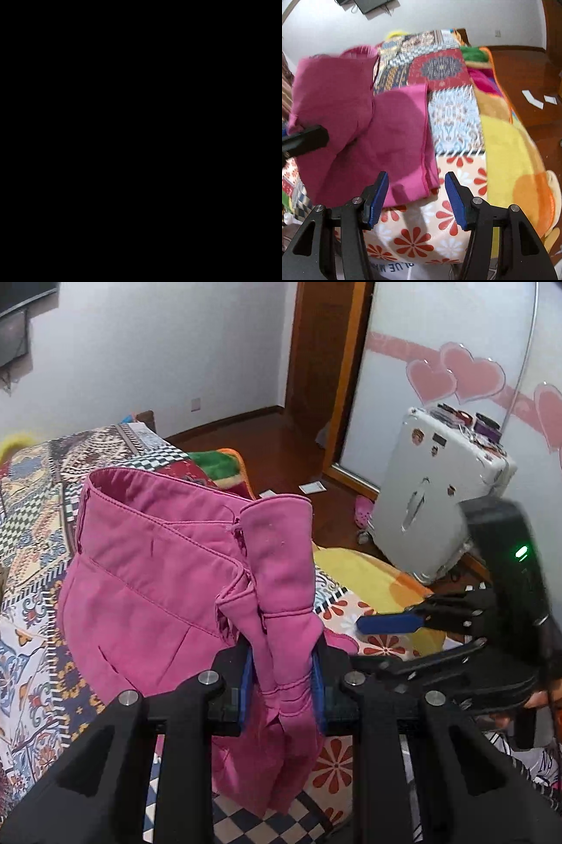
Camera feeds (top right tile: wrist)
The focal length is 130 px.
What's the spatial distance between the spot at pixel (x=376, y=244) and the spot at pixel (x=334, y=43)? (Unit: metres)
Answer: 2.034 m
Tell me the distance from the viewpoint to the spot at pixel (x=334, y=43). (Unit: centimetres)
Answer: 110.4 cm
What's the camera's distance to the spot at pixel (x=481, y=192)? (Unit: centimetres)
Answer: 12.4 cm
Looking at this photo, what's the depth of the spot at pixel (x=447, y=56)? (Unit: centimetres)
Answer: 33.7 cm
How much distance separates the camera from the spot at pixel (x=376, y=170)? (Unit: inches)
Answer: 6.2 in
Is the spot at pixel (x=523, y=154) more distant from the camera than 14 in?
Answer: no
